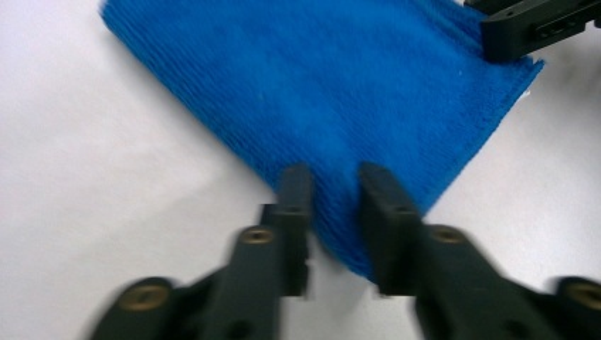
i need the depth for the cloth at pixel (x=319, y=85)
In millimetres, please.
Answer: Approximately 130 mm.
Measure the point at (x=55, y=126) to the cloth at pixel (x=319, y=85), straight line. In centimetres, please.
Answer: 10.6 cm or so.
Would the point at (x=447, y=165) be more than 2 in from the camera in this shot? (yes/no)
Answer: yes
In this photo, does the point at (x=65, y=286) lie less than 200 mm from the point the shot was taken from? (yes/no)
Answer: yes
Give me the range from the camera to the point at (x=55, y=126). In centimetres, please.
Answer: Close to 12.0 cm.
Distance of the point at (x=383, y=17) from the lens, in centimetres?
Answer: 16.4 cm from the camera.
